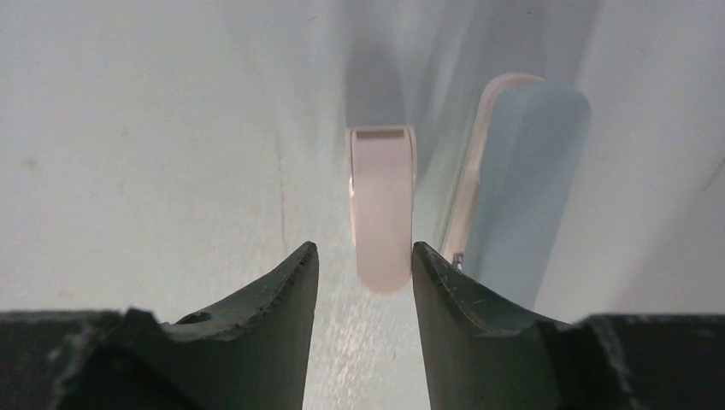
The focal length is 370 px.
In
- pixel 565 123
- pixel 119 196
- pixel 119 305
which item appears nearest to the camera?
pixel 565 123

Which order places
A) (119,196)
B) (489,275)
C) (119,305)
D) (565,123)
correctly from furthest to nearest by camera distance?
(119,305)
(119,196)
(489,275)
(565,123)

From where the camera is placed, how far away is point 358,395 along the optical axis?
24.4 cm

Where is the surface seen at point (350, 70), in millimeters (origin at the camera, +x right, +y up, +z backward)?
(-6, 53, -145)

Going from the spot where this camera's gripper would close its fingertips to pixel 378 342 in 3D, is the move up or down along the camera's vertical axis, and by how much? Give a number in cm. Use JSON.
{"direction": "down", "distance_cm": 6.5}

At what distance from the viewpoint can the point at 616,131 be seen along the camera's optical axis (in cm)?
16.1

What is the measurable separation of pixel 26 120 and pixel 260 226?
103 mm

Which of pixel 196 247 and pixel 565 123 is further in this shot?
pixel 196 247

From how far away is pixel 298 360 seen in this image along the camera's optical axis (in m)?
0.11

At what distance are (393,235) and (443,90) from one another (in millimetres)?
63

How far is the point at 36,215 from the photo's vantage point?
6.73 inches

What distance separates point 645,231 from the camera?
18.8cm

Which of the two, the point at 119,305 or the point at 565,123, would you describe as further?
the point at 119,305

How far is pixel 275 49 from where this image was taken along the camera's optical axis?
14.1cm

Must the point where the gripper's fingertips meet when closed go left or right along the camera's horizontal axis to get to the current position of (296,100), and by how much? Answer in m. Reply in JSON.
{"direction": "left", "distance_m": 0.028}

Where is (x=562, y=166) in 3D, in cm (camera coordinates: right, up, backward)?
(6.9, 1.4, -12.8)

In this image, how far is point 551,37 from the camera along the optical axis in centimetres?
14.2

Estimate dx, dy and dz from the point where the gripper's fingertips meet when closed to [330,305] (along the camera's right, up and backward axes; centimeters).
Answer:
(-1.9, -3.8, -5.5)

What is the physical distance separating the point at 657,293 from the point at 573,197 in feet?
0.30

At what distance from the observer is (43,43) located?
13.7 centimetres

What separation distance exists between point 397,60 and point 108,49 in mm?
110

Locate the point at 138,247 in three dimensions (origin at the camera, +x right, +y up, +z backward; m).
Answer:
(-0.113, -0.021, -0.181)

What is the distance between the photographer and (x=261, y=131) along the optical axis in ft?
0.51

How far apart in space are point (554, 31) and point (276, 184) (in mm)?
130

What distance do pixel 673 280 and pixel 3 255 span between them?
1.162 ft

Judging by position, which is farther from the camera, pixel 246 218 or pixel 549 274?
pixel 549 274

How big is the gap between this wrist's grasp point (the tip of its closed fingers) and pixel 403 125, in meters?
0.06
